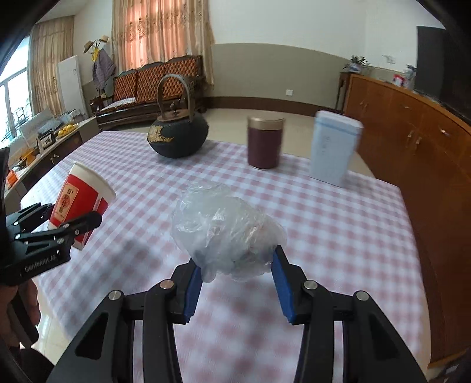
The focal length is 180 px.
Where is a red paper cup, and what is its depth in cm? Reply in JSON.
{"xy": [85, 192], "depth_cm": 13.6}
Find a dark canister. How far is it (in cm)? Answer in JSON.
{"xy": [264, 133], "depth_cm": 30.2}
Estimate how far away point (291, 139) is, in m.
1.587
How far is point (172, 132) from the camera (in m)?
0.332
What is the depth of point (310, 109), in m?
2.122
